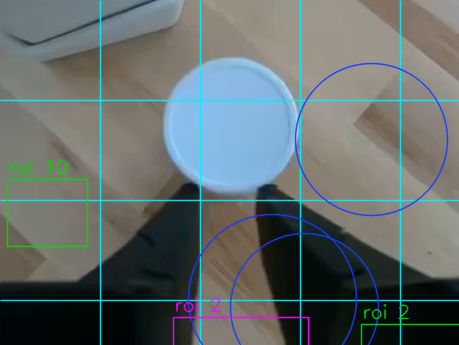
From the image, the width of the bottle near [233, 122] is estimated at 34 millimetres.
